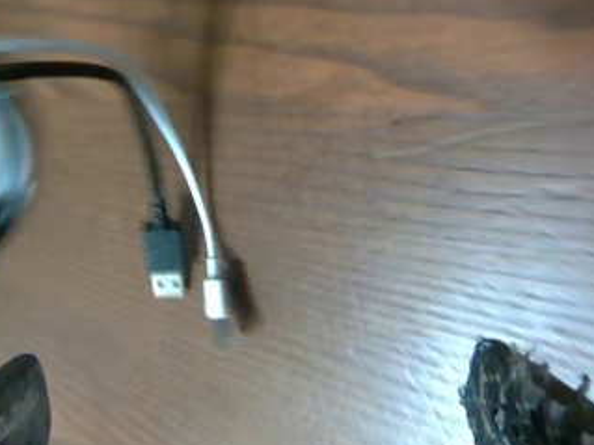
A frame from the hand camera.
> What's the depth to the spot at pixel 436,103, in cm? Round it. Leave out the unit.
17
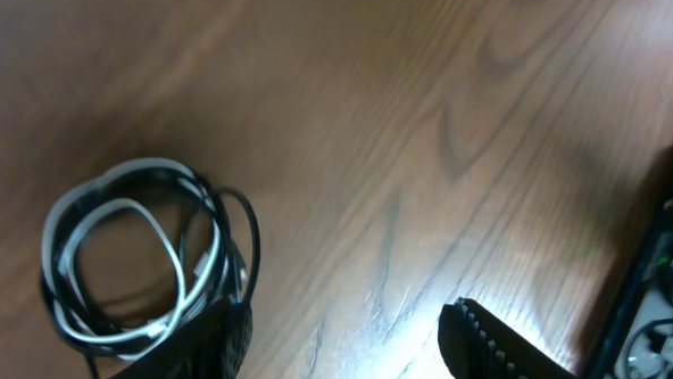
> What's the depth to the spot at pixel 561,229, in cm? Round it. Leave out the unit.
30
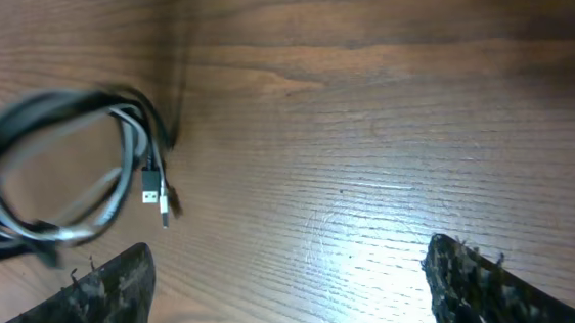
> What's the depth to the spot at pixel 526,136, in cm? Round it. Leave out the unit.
15
